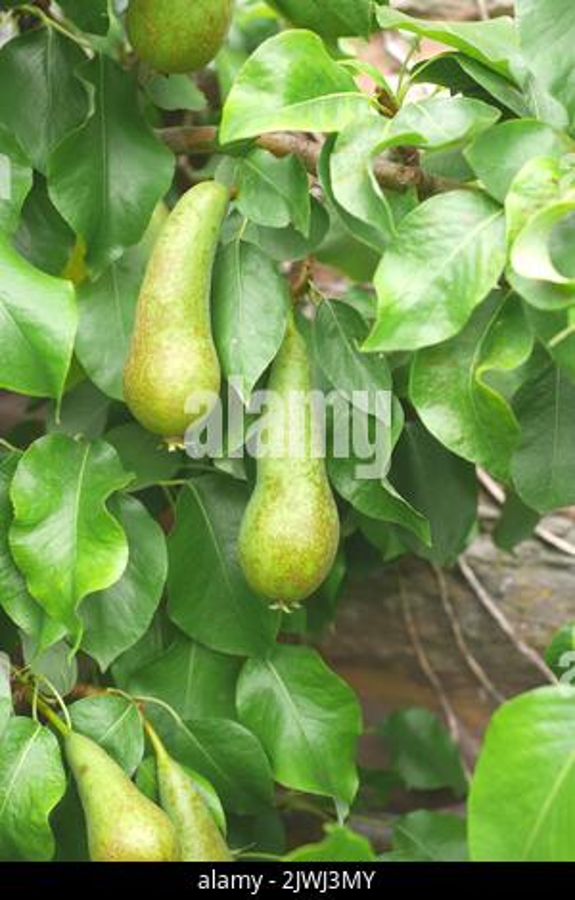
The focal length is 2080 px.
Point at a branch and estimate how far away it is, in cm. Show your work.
Position in the image: (307, 156)
Opposite edges: (161, 129), (464, 186)
Size in pixels = √((464 - 161)² + (186 - 129)²) = 308 px
Physical size ≈ 14.1 cm
Depth = focal length × physical size / size in pixels = 2080 × 14.1 / 308 = 95.2 cm
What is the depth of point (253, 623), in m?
0.99
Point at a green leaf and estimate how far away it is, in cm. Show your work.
Position in the image: (110, 167)
Opposite edges: (104, 267), (115, 64)
Size in pixels = √((115 - 104)² + (267 - 64)²) = 203 px
Physical size ≈ 9.5 cm
Depth = focal length × physical size / size in pixels = 2080 × 9.5 / 203 = 97.3 cm
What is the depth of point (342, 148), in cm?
87.8
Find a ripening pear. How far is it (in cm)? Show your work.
Position in the image: (290, 491)
Opposite edges: (286, 606), (294, 322)
Size in pixels = √((294 - 286)² + (606 - 322)²) = 284 px
Physical size ≈ 12.5 cm
Depth = focal length × physical size / size in pixels = 2080 × 12.5 / 284 = 91.5 cm
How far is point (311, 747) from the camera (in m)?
0.98
